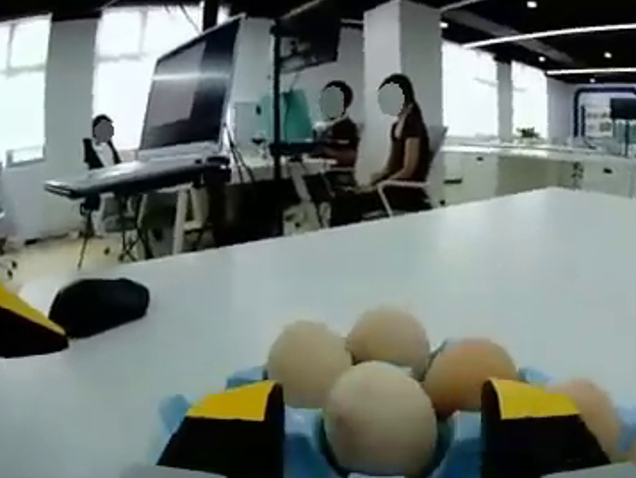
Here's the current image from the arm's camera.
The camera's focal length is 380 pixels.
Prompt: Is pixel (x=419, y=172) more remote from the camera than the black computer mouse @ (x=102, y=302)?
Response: Yes.

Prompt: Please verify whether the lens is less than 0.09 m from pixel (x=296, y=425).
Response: No.

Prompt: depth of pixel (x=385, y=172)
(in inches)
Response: 87.1

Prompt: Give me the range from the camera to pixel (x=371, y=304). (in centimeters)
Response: 31.5

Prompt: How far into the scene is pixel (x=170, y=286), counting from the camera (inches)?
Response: 14.9

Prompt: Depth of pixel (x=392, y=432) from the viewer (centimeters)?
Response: 10.9

